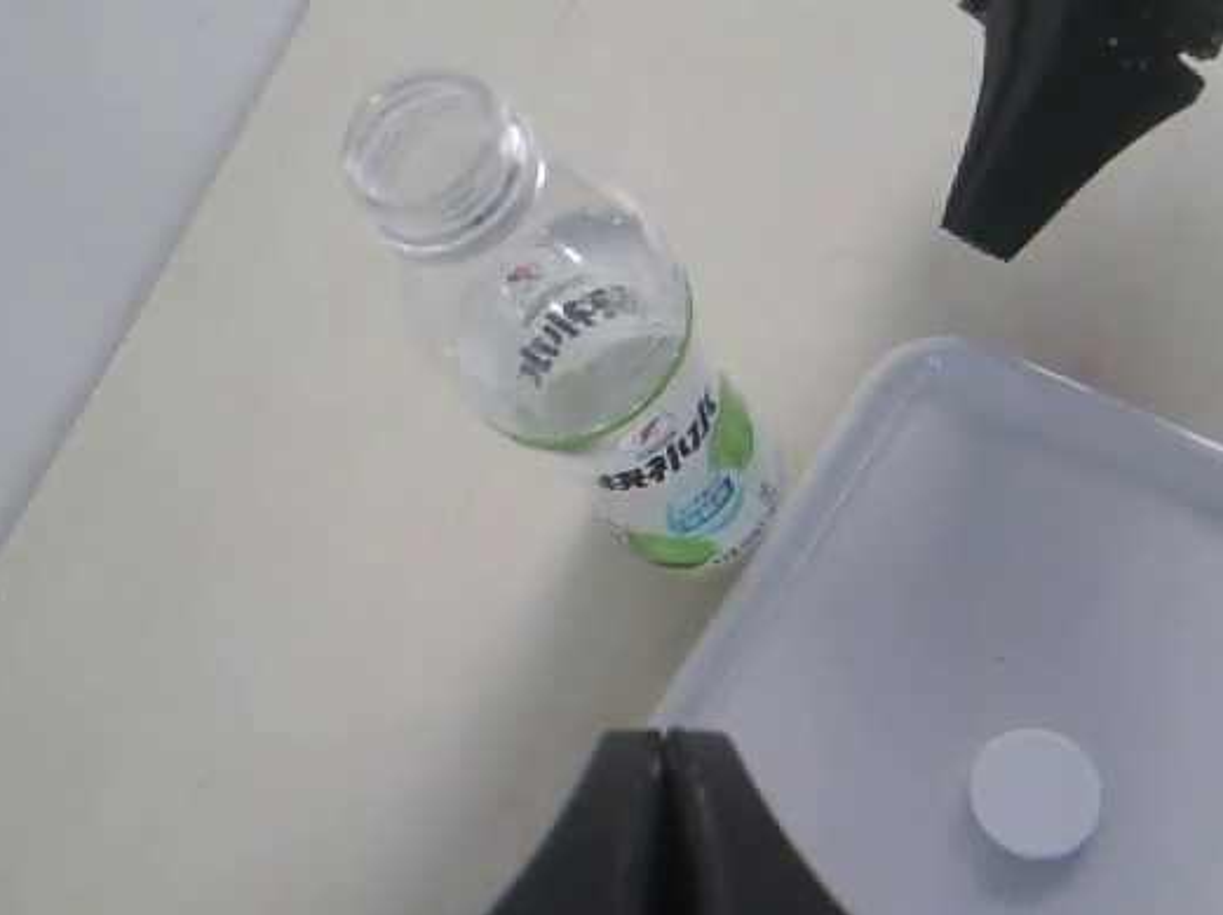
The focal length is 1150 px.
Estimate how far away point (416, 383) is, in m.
0.481
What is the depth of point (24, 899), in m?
0.455
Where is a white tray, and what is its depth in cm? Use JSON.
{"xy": [1003, 552], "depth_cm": 39.8}
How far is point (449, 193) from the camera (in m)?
0.219
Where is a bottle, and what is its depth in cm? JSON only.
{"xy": [543, 287], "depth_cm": 25.3}
